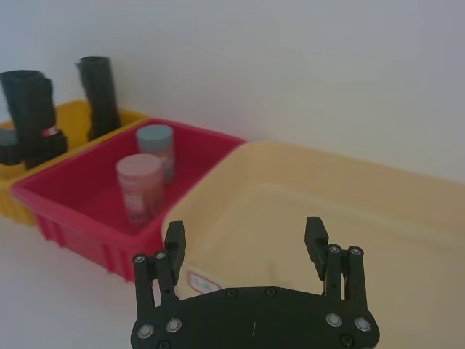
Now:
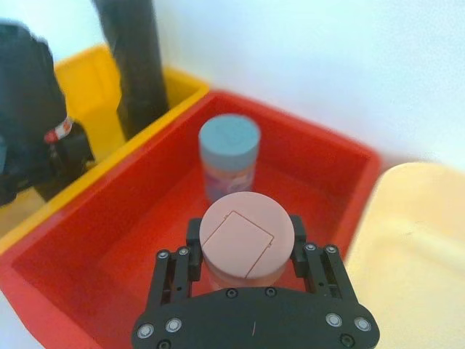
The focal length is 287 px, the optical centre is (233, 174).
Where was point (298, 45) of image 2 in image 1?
[191, 85]
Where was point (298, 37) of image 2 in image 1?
[191, 81]
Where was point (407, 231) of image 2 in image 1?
[272, 187]
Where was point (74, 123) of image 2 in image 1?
[60, 130]
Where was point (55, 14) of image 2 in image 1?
hidden
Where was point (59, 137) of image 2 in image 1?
[50, 134]
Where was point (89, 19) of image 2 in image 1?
[69, 85]
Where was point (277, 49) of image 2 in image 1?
[182, 89]
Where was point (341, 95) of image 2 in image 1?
[218, 110]
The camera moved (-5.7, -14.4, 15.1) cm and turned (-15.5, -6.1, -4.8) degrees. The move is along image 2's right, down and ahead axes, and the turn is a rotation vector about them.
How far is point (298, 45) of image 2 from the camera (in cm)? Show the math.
Match in image 1: (191, 85)
Lens distortion: small
With the camera's turn undone = (191, 85) rotated by (15.5, 6.1, 4.8) degrees = (230, -12)
Disparity in x = 230 − 298 = -68 px
Pixels from centre = 230 − 233 = -3 px
Depth = (focal length × move right − pixels from centre × move ahead) / disparity = (287 × (-5.7) − (-3) × 15.1) / (-68) = (-1635.9 − (-45.3)) / (-68) = -1590.6 / (-68) = 23.4 cm
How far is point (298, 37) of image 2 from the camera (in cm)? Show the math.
Match in image 1: (191, 81)
Lens distortion: small
With the camera's turn undone = (191, 81) rotated by (15.5, 6.1, 4.8) degrees = (231, -17)
Disparity in x = 231 − 298 = -67 px
Pixels from centre = 231 − 233 = -2 px
Depth = (focal length × move right − pixels from centre × move ahead) / disparity = (287 × (-5.7) − (-2) × 15.1) / (-67) = (-1635.9 − (-30.2)) / (-67) = -1605.7 / (-67) = 24.0 cm
